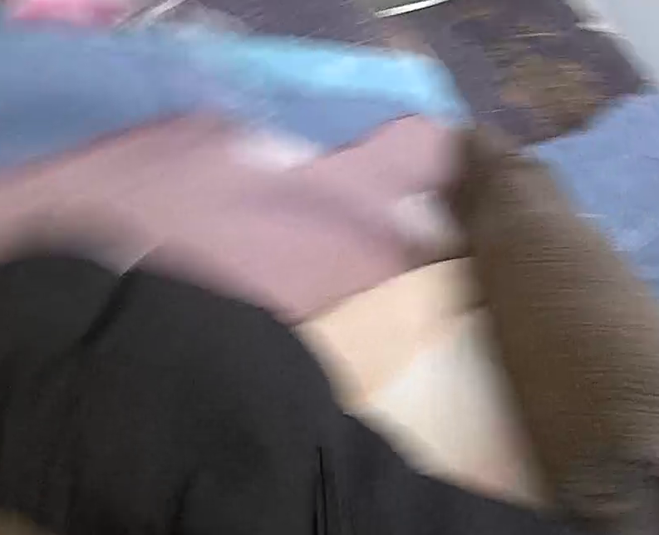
What distance separates pixel (396, 68) from the camera?
A: 51.5 centimetres
B: 85.6 centimetres
C: 18.6 centimetres
D: 30.9 centimetres
A: 51.5 centimetres
What distance separates pixel (527, 301) from the camera?
A: 35.8 centimetres
B: 54.8 centimetres
C: 83.8 centimetres
A: 35.8 centimetres
What distance separates pixel (274, 124) from the camera?
A: 18.3 centimetres
B: 9.8 centimetres
C: 64.5 centimetres
D: 34.4 centimetres
D: 34.4 centimetres
What distance separates pixel (233, 108) from the camera?
A: 59.3 centimetres
B: 112.1 centimetres
C: 31.4 centimetres
D: 16.6 centimetres
C: 31.4 centimetres
What distance separates pixel (562, 306) from the camera?
A: 67.4 centimetres
B: 16.2 centimetres
C: 33.0 centimetres
C: 33.0 centimetres
